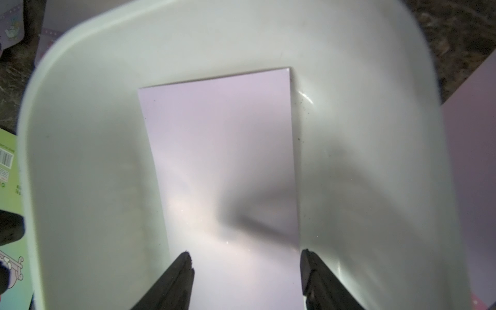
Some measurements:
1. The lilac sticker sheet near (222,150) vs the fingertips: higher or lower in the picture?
Higher
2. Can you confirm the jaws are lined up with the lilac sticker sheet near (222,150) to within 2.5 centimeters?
No
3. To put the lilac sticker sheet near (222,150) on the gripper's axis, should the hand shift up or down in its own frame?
Up
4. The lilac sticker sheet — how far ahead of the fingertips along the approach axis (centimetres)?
Around 4.1 centimeters
